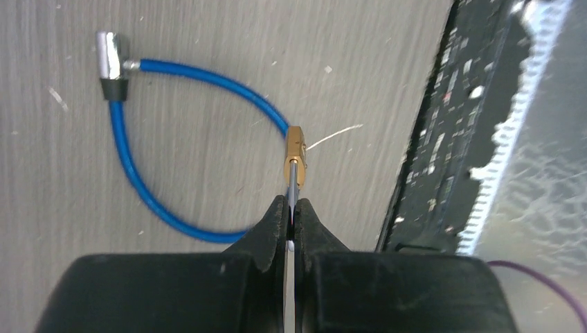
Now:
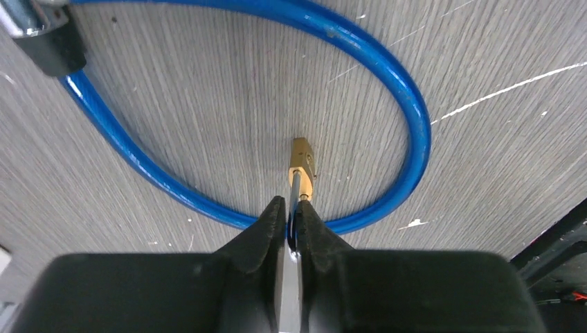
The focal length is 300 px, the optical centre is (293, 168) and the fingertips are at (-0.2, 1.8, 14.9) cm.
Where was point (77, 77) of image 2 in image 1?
[118, 105]
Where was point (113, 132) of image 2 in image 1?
[123, 142]
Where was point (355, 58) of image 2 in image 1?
[263, 111]
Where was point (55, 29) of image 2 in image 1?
[123, 80]
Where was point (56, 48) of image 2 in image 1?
[120, 86]
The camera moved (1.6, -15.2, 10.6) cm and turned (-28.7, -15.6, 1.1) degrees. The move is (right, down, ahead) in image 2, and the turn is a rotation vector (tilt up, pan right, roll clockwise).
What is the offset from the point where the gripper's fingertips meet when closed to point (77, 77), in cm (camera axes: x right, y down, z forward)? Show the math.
Same point in image 1: (118, 105)
Lens distortion: small
Without the rotation = (118, 105) rotated by (28.7, 15.6, -1.1) degrees = (184, -63)
Disparity in y = -63 - 77 = -140 px
Pixels from centre = -63 - 168 = -231 px
Depth = (focal length · move down - pixels from centre · move ahead) / disparity = (300 · (-15.2) - (-231) · 10.6) / (-140) = (-4560 - (-2448.6)) / (-140) = -2111.4 / (-140) = 15.1 cm
Right of the camera = (x - centre x) · depth / focal length = (77 - 293) · 15.1 / 300 = -10.9 cm
Down from the camera = (y - centre y) · depth / focal length = (77 - 168) · 15.1 / 300 = -4.6 cm
Offset = (right, down, depth) - fingertips = (-10.9, -4.6, 15.1) - (-0.2, 1.8, 14.9) = (-10.7, -6.4, 0.2) cm
Would the fingertips close on that exact spot? no
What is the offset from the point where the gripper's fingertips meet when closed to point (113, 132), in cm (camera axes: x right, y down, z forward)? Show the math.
Same point in image 1: (123, 142)
Lens distortion: small
Without the rotation = (123, 142) rotated by (28.7, 15.6, -1.1) degrees = (198, -15)
Disparity in y = -15 - 132 = -147 px
Pixels from centre = -15 - 168 = -183 px
Depth = (focal length · move down - pixels from centre · move ahead) / disparity = (300 · (-15.2) - (-183) · 10.6) / (-147) = (-4560 - (-1939.8)) / (-147) = -2620.2 / (-147) = 17.8 cm
Right of the camera = (x - centre x) · depth / focal length = (113 - 293) · 17.8 / 300 = -10.7 cm
Down from the camera = (y - centre y) · depth / focal length = (132 - 168) · 17.8 / 300 = -2.1 cm
Offset = (right, down, depth) - fingertips = (-10.7, -2.1, 17.8) - (-0.2, 1.8, 14.9) = (-10.5, -3.9, 2.9) cm
Would the fingertips close on that exact spot? no
